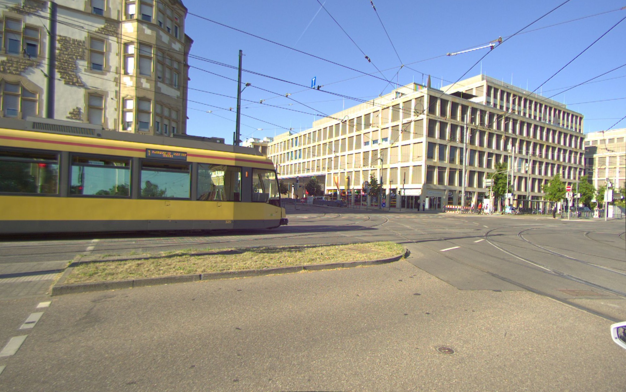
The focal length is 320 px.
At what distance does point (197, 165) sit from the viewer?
43.6ft

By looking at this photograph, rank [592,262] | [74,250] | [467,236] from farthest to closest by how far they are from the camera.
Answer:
[467,236], [592,262], [74,250]

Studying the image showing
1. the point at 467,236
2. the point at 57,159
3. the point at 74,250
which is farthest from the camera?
the point at 467,236

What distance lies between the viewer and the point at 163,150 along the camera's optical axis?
1067 cm

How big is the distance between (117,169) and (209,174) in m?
3.62

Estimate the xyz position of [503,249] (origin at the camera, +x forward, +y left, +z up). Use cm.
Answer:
(1028, -604, -157)

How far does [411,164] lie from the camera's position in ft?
182

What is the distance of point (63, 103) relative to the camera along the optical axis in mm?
20663

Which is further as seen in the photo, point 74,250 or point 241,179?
point 241,179

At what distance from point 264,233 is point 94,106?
1762 cm

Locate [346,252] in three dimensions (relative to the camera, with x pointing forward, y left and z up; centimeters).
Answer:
(791, -77, -128)

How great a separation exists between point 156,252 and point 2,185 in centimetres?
533

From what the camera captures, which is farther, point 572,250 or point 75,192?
point 572,250

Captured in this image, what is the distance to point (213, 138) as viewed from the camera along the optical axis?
11.8 meters

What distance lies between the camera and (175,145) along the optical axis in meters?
11.0

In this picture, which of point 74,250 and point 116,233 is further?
point 116,233

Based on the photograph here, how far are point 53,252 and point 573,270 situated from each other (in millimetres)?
11777

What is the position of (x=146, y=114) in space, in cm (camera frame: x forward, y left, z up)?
(2235, 1178, 561)

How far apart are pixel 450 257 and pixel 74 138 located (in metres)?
11.2

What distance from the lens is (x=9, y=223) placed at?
874 cm

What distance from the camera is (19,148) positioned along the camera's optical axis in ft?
29.0

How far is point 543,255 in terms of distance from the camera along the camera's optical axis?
9208 mm

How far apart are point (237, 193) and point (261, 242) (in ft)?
16.7
